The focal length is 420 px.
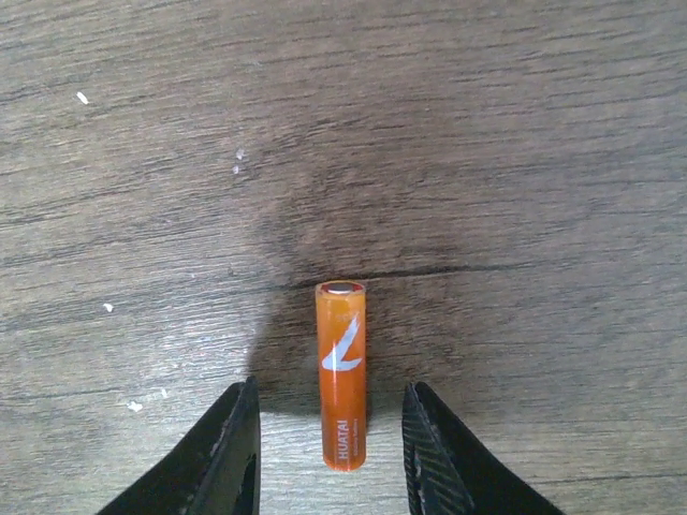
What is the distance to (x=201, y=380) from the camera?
0.103 m

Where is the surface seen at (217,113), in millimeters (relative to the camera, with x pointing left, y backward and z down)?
(25, -85, -29)

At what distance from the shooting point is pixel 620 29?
76mm

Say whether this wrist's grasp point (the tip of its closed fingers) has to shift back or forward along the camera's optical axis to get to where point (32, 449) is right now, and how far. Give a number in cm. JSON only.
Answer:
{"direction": "forward", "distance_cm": 1.8}

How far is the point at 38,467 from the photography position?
0.376ft

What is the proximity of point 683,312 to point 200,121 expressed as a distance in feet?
0.363

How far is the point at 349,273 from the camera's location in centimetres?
9.3

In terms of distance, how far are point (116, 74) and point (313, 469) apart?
0.338ft

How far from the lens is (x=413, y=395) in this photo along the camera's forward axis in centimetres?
8.4

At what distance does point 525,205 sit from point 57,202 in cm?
10.2

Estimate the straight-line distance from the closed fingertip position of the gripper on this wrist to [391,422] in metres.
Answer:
0.014

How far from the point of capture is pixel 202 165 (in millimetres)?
88

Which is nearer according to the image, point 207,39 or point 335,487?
point 207,39

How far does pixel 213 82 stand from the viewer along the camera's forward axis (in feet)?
0.275

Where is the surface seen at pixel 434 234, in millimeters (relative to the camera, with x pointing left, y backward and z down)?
(-20, -89, -5)

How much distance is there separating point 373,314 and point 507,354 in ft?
0.105

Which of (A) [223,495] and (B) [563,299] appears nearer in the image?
(A) [223,495]

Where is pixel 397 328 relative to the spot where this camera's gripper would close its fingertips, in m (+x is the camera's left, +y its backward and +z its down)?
(-0.011, 0.000, -0.018)

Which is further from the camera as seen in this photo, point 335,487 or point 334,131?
point 335,487

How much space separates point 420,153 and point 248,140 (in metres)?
0.035

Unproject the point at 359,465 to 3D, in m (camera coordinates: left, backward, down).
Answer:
(-0.004, -0.096, 0.048)

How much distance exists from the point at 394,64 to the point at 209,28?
1.44 inches

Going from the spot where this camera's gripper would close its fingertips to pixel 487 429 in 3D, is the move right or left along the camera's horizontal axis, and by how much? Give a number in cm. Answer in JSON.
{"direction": "right", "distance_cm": 3.4}

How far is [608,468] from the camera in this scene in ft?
0.334

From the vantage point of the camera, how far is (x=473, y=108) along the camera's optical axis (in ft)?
0.268
